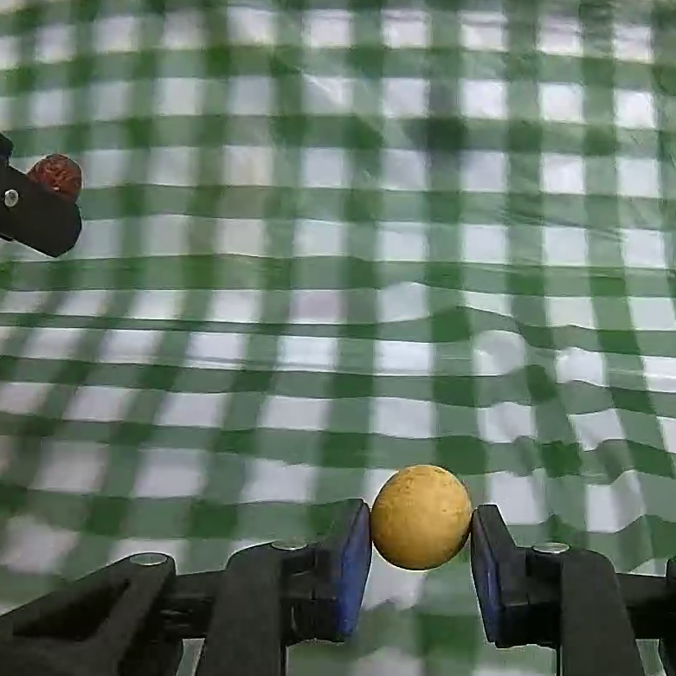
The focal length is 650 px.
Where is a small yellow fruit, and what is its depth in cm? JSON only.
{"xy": [420, 515], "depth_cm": 12.9}
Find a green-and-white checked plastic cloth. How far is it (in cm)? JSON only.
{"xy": [608, 171], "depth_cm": 46.8}
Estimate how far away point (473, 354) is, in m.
0.403
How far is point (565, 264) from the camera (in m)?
0.466
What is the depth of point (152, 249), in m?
0.456
